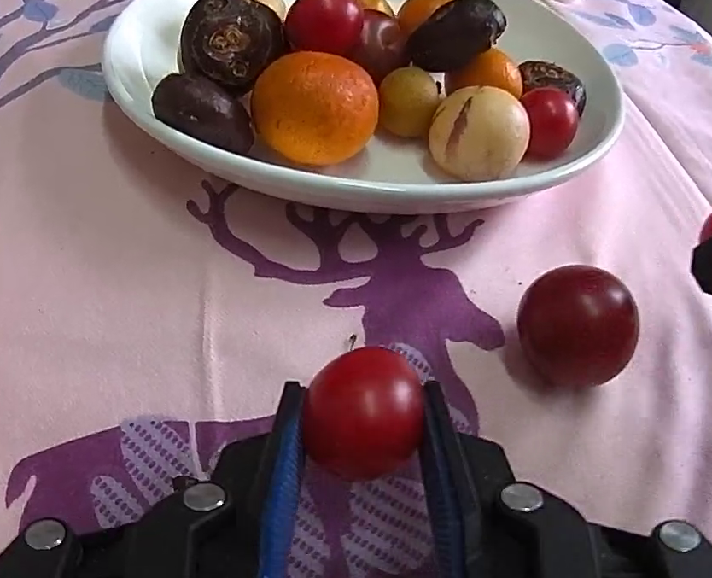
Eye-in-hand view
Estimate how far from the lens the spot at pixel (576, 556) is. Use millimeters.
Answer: 63
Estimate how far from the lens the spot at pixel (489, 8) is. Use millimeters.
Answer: 188
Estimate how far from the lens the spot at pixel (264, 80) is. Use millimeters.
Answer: 173
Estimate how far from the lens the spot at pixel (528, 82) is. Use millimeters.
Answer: 224
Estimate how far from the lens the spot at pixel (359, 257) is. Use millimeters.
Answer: 186
